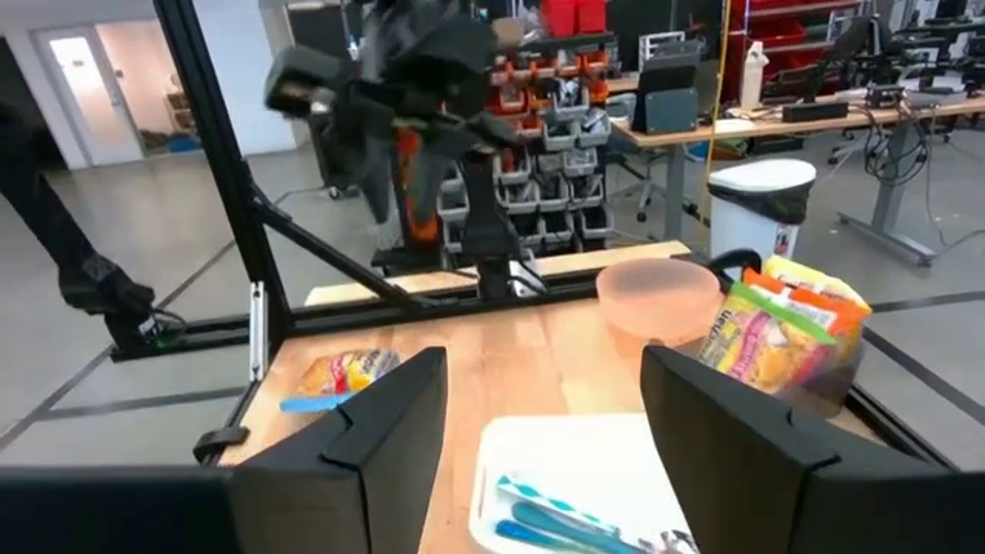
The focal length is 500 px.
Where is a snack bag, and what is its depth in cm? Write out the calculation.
Pixel: (340, 374)
Edge pixels: (282, 410), (378, 349)
Apparent size = sqrt((378 - 282)^2 + (410 - 349)^2) = 114 px
Real size: about 14.2 cm
Depth = focal length * real size / apparent size = 500 * 14.2 / 114 = 62.3 cm
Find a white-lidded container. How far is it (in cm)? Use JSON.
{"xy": [761, 190], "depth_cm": 204.5}
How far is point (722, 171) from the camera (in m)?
2.225
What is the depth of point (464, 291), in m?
0.874
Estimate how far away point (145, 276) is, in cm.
329.5
